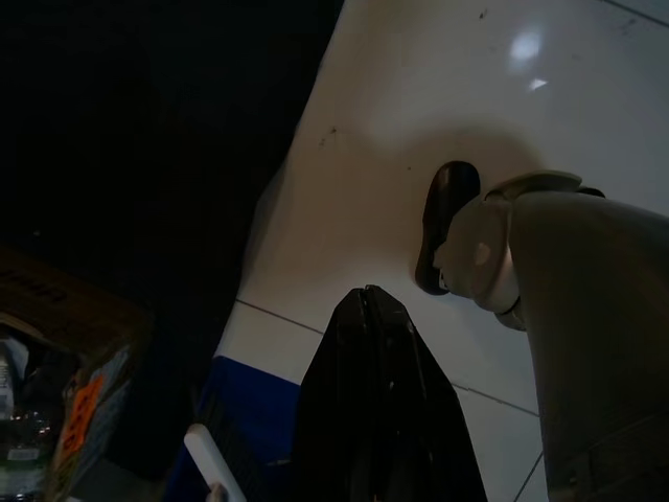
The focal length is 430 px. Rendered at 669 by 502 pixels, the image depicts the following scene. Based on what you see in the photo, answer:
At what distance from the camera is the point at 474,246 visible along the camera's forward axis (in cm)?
26.0

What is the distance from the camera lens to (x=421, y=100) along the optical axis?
0.567 metres

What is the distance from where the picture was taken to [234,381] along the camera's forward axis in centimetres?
64.1

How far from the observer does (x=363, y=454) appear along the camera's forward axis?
6.6 centimetres

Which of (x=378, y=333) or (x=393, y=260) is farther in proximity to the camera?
(x=393, y=260)

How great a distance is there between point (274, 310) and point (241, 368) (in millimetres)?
108

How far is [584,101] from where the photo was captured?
56.0cm

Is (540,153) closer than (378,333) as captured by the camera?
No

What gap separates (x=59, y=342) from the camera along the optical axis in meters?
0.394

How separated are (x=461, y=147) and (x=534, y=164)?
0.103 metres

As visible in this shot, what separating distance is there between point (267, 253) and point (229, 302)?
0.305ft

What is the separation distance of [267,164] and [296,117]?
74mm

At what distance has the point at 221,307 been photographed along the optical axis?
24.55 inches

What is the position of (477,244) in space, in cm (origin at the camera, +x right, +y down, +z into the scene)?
(8.4, -0.4, 25.7)

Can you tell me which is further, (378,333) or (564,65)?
(564,65)

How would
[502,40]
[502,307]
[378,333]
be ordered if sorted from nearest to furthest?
[378,333] < [502,307] < [502,40]

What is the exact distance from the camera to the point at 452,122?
572mm

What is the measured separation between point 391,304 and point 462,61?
21.62 inches

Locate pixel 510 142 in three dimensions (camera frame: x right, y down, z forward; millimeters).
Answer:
(233, -145, 574)

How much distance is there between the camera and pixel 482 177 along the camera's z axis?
58.5 centimetres

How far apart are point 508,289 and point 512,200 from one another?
0.056 metres

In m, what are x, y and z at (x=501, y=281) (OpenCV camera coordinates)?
(0.086, 0.017, 0.223)

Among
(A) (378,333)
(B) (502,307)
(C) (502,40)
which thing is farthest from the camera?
(C) (502,40)
